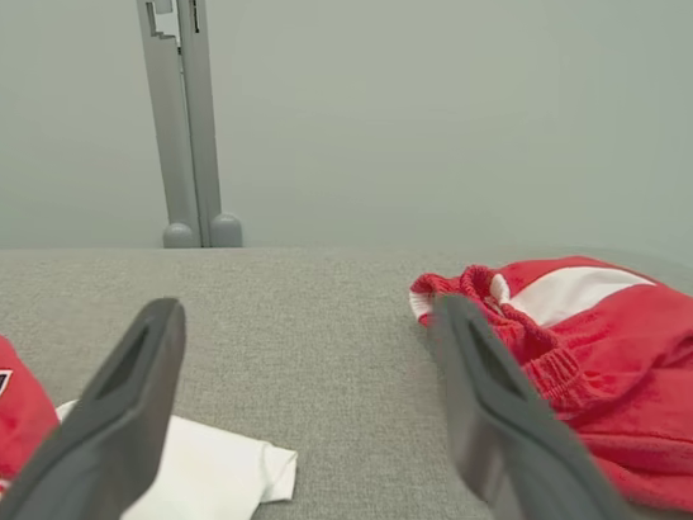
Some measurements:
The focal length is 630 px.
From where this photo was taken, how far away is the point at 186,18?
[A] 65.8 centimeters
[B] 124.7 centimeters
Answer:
A
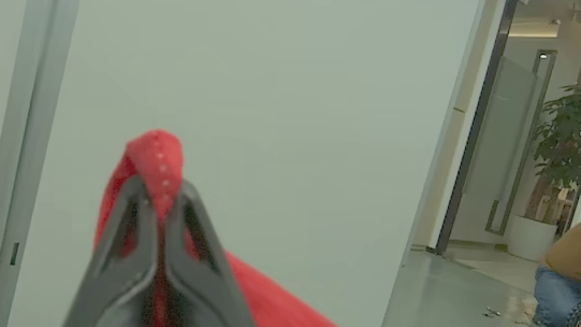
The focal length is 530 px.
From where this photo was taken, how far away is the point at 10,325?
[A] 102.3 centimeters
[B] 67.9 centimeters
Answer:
B
